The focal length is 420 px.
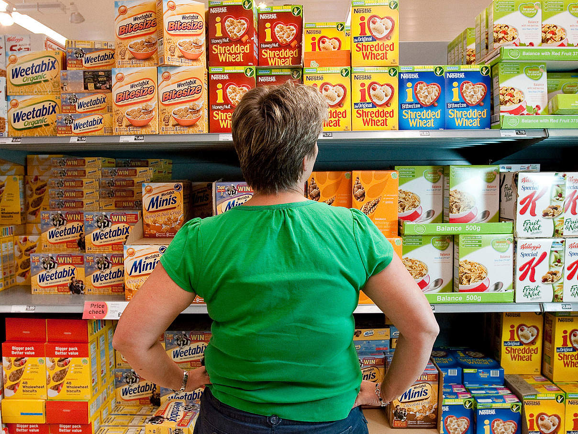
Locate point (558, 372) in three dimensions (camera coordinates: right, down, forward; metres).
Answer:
(1.28, 0.74, 2.00)

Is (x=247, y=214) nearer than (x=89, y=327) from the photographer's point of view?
Yes

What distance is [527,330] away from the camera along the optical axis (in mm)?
2066

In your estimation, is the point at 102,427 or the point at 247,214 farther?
the point at 102,427

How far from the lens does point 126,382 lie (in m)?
2.14

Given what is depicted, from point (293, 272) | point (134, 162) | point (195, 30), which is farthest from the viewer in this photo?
point (134, 162)

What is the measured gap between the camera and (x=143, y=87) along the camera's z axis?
1840 millimetres

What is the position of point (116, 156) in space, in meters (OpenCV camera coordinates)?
(-1.04, -0.36, 2.54)

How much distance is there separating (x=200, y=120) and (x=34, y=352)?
131 cm

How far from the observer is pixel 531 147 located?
2.38 metres

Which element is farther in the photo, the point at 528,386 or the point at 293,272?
the point at 528,386

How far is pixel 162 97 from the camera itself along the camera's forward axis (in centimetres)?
183

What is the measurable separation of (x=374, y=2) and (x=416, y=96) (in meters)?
0.43

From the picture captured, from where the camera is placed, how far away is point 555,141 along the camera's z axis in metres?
2.15

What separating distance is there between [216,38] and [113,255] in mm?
1104

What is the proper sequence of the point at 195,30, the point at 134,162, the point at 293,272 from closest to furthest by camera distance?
the point at 293,272, the point at 195,30, the point at 134,162

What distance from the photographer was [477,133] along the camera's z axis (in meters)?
1.80

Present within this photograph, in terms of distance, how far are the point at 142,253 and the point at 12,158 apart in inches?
39.7

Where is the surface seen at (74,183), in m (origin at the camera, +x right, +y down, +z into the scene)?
(-1.06, -0.16, 2.09)

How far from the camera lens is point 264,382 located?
1.06 metres

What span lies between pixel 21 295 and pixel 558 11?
2.85 m

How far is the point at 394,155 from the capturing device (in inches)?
95.7

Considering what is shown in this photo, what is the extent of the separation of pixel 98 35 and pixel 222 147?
5.33 m
